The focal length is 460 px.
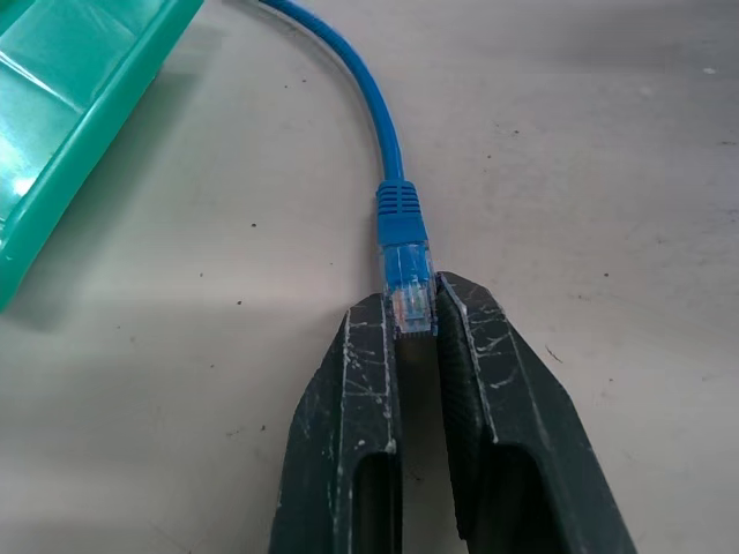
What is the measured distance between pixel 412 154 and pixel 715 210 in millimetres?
78

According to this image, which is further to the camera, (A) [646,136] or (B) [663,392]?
(A) [646,136]

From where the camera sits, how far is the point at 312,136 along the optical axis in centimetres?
12.9

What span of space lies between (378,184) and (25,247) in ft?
0.271

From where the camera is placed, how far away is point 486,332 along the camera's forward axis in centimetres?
7.3

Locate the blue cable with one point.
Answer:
(381, 115)

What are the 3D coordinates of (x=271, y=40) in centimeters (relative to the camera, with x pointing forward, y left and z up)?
(14.9, 3.2, 7.9)

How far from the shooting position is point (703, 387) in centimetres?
9.3

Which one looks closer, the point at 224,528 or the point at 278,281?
the point at 224,528

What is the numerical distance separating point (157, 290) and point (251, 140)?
1.97 inches

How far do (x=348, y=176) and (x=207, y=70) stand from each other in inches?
2.53

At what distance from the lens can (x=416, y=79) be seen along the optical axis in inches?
5.40

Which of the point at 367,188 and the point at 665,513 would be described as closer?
the point at 665,513

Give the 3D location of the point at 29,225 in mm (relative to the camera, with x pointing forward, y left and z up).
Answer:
(98, 74, 12)

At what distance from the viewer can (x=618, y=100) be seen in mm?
131

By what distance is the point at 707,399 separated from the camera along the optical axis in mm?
92

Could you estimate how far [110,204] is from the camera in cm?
12.0

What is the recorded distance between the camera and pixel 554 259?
0.109 m
